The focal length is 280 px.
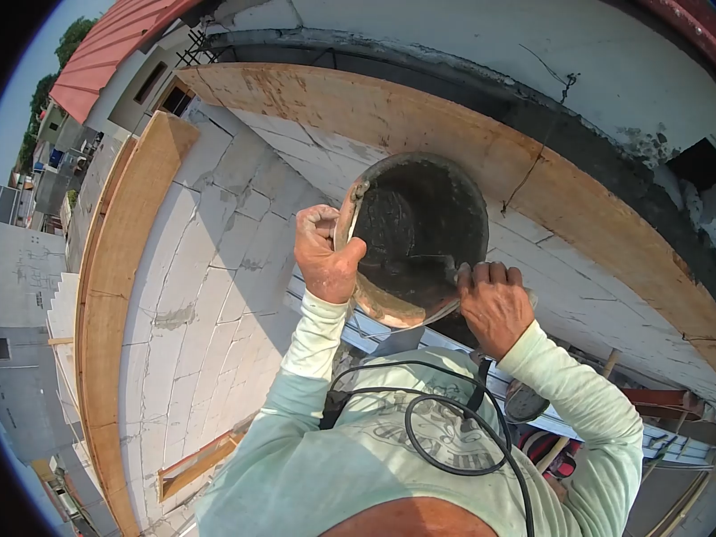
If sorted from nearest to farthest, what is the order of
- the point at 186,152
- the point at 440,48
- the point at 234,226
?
the point at 440,48 < the point at 186,152 < the point at 234,226

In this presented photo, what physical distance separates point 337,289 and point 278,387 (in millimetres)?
169

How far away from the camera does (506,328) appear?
266 mm

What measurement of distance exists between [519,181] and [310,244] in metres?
0.280

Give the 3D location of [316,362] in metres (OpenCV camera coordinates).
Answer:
(-0.056, 0.122, 0.341)

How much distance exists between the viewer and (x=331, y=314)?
1.041 feet

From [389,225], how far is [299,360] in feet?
0.976

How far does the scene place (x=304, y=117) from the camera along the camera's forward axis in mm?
471

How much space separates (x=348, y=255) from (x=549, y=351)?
0.252 meters

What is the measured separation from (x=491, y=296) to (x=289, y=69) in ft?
1.406

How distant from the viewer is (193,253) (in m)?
0.887

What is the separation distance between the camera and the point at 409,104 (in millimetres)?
292

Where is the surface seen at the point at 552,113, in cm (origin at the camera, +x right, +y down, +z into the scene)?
(24.9, -20.8, 24.9)

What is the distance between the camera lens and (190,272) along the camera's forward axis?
3.015 ft

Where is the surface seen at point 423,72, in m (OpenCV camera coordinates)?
(0.092, -0.301, 0.333)

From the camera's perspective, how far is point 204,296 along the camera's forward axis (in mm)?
1046

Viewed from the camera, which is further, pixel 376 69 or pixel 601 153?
pixel 376 69

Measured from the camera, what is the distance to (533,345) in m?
0.245

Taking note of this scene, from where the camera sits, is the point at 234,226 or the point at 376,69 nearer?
the point at 376,69

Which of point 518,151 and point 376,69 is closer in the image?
point 518,151

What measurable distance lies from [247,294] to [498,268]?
1335mm

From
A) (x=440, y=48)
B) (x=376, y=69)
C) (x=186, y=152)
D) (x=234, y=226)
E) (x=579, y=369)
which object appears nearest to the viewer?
(x=579, y=369)

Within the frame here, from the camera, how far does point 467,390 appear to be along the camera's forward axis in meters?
0.441
